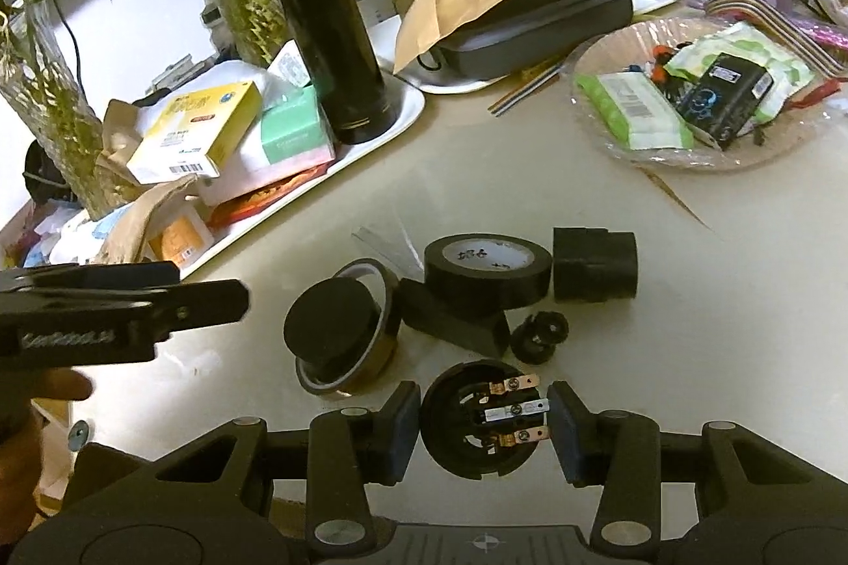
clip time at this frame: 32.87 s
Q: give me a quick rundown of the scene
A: A gripper holds a round black part with metal contacts over a pale tabletop, with tape rolls and other small black parts just beyond it. Behind those are a white tray piled with boxes and a dark cylinder, plus a plastic-covered plate of packets. Another gripper-like device with a hand on it comes in from the left.
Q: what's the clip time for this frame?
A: 32.87 s
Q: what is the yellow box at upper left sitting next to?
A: a green box
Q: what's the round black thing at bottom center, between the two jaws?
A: It's a round black plastic part with three metal prongs or contacts on it, like the inside of an electrical plug.
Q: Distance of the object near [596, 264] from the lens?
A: 0.255 meters
